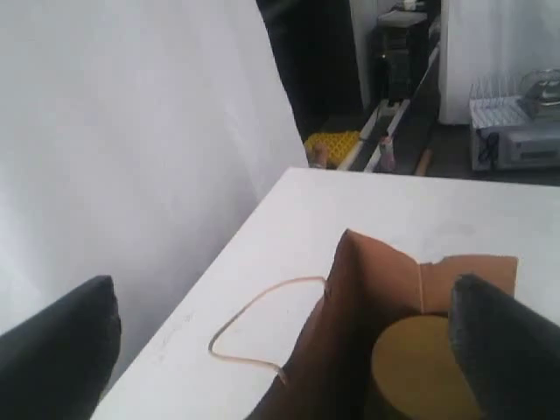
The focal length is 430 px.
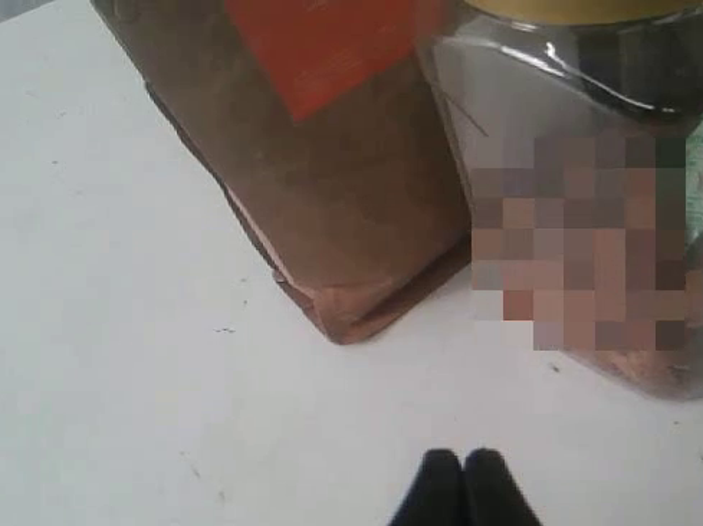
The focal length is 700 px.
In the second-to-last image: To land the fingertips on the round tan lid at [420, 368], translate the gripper 9.9 centimeters to the right, 15.7 centimeters down and 14.5 centimeters forward.
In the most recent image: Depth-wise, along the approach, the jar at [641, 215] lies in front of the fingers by 7.4 centimeters.
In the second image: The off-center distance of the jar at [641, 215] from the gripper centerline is 4.6 centimeters to the right.
